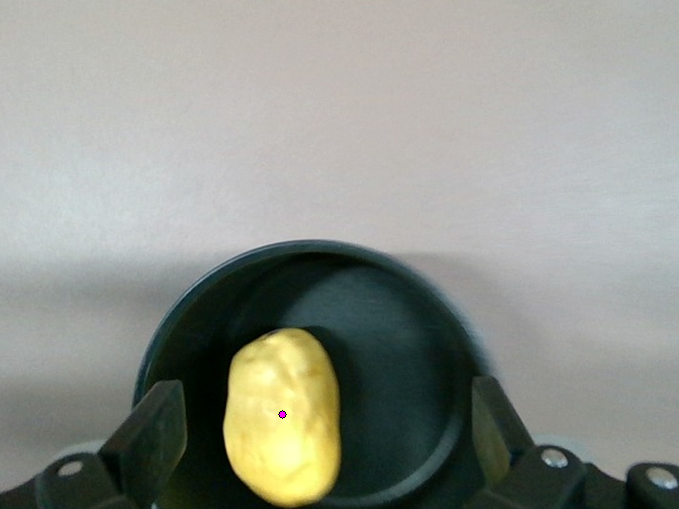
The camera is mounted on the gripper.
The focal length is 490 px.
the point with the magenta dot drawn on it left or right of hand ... Left
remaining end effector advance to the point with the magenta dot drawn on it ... 6.7 cm
